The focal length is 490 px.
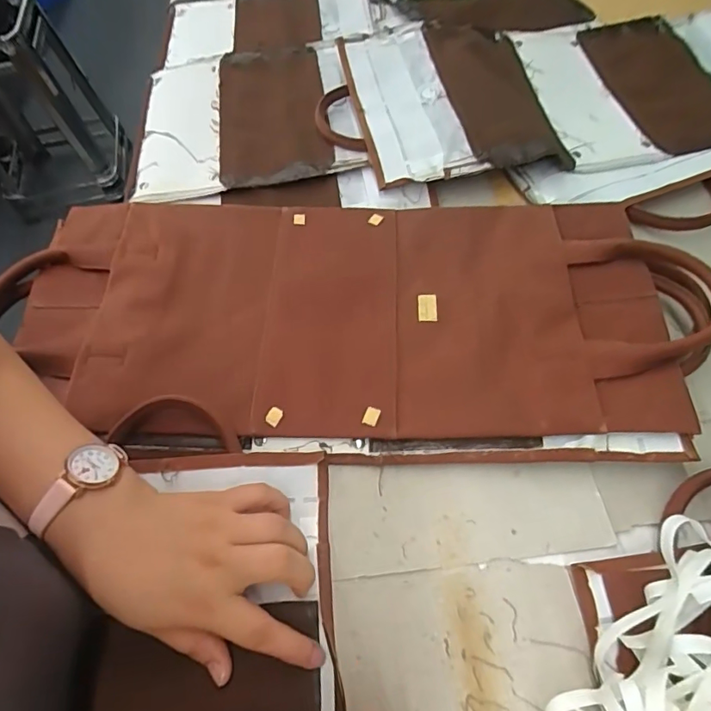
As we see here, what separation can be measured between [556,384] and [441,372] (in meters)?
0.085

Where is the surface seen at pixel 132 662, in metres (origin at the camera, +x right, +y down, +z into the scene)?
(-0.137, 0.188, 0.297)

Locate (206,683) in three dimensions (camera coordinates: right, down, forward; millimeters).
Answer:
(-90, 197, 293)

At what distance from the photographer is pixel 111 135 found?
178.3cm

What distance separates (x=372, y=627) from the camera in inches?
12.08

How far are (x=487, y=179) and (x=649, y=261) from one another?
17.0cm

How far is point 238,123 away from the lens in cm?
57.9

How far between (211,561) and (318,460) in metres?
0.102

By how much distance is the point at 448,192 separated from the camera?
1.608ft

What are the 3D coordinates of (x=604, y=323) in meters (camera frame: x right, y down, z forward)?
(0.197, -0.026, 0.385)

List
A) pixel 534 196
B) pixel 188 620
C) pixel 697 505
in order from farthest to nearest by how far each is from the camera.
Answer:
pixel 534 196
pixel 697 505
pixel 188 620

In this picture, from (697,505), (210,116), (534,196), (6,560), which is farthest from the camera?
(210,116)

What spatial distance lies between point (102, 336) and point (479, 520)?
0.327 meters

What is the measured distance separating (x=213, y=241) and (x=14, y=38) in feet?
4.527

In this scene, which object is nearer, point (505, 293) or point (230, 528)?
point (230, 528)

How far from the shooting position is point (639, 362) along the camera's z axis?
36.1cm

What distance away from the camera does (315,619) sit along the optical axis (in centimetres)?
31.1

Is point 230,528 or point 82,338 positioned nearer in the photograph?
point 230,528

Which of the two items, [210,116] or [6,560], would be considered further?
[210,116]

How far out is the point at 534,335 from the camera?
0.387m

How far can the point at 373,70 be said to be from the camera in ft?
1.852

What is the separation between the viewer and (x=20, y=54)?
4.401ft

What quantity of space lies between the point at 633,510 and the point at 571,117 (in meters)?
0.429
